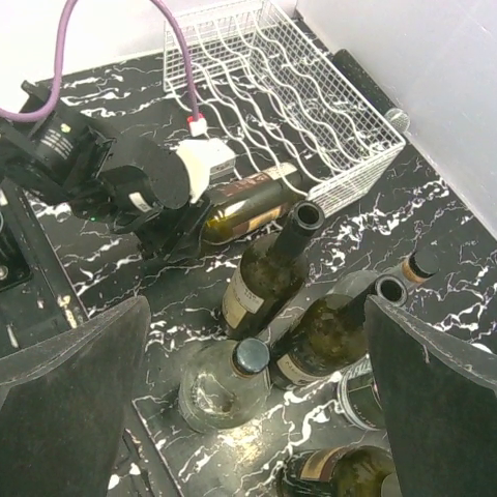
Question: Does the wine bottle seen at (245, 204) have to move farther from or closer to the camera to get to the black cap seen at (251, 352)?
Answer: Closer.

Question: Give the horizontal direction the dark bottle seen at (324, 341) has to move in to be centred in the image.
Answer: Left.

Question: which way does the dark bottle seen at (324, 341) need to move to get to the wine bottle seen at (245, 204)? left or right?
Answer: Left.

